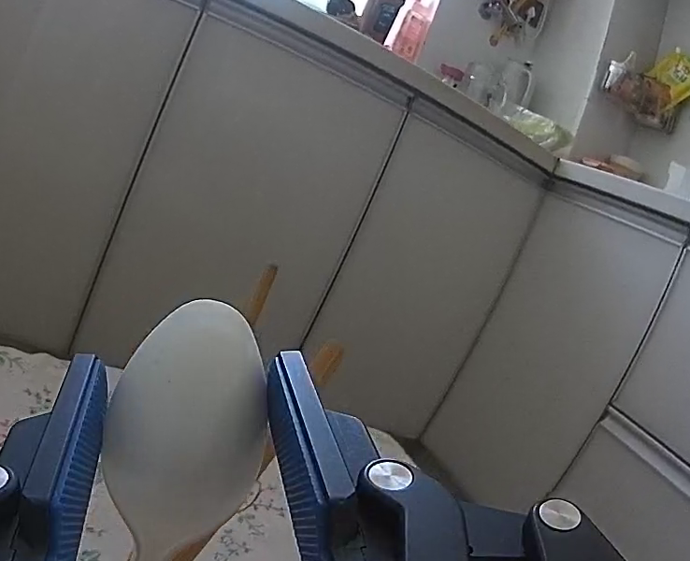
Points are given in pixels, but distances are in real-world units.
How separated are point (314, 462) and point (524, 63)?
5.905 feet

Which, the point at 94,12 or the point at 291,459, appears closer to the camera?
the point at 291,459

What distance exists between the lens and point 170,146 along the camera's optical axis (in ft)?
2.80

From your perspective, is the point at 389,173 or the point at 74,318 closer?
the point at 74,318

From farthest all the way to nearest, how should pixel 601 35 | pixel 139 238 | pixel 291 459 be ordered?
pixel 601 35, pixel 139 238, pixel 291 459

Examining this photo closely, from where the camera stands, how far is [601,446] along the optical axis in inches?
36.75

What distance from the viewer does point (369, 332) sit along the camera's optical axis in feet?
3.75

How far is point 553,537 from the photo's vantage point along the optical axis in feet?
0.25

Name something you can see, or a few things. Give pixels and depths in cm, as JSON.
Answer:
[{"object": "white spoon", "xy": [188, 425], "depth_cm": 10.8}]

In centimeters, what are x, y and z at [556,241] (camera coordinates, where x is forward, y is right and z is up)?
(116.1, 45.2, 7.0)

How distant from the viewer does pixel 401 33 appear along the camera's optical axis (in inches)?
62.41

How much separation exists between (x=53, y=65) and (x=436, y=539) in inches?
34.06

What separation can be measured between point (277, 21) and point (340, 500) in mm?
893

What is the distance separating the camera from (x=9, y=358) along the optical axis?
0.40 m

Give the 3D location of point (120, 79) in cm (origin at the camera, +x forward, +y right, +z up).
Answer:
(78.2, -33.1, 30.5)

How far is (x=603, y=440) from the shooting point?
3.061 ft

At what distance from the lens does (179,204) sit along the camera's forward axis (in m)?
0.89

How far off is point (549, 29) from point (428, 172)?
0.98 metres
